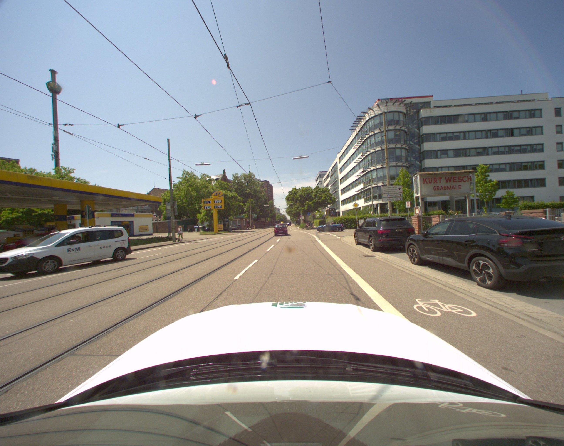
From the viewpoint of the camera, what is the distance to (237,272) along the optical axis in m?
6.82

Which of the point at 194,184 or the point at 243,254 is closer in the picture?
the point at 243,254

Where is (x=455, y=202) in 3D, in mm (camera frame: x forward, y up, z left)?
(36852, 3303, -29650)

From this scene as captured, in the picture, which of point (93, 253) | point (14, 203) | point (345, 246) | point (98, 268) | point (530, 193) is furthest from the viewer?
point (530, 193)

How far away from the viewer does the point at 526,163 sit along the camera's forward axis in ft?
124

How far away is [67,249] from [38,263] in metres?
0.96

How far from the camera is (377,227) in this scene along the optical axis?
10303 mm

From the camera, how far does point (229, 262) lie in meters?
8.81

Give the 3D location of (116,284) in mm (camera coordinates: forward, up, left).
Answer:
(6104, -1782, 4901)

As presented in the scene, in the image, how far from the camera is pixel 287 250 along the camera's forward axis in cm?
1211

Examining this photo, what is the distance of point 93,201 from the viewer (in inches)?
921

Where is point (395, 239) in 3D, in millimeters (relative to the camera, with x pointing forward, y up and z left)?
(9714, -806, -5061)

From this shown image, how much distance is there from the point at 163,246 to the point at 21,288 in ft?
47.7

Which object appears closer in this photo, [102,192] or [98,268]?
[98,268]

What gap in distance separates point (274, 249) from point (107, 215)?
39.8 m

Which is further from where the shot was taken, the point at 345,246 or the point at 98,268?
the point at 345,246

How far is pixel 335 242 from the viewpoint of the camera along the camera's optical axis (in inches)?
631

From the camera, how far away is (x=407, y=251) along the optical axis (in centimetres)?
771

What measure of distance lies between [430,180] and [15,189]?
101ft

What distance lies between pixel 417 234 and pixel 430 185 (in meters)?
11.3

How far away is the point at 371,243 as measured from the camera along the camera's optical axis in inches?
431

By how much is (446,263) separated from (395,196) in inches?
658

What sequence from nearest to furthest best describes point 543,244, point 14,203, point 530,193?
1. point 543,244
2. point 14,203
3. point 530,193
